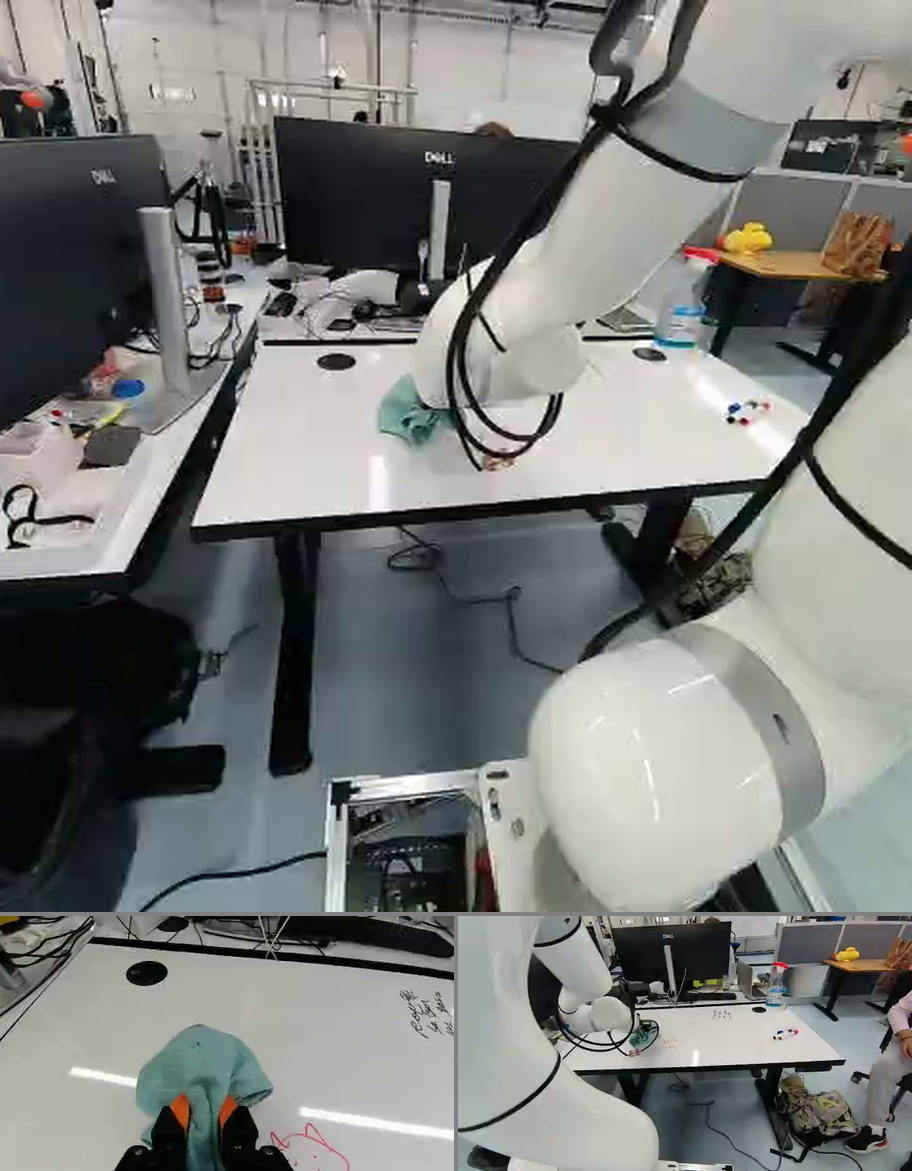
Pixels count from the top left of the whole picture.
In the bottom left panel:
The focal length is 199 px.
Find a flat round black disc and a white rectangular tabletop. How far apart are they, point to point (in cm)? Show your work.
Flat round black disc: at (148, 972), depth ≈ 42.6 cm
White rectangular tabletop: at (53, 1134), depth ≈ 24.7 cm
Difference across the image ≈ 29.5 cm
Depth difference = 42.6 − 24.7 = 17.9 cm
Total distance = √(difference across the image² + depth difference²) = √(29.5² + 17.9²) = 34.5 cm
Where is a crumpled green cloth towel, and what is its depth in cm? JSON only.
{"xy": [199, 1055], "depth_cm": 15.1}
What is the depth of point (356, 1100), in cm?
27.5
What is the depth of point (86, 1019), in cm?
35.5
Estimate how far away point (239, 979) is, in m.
0.418
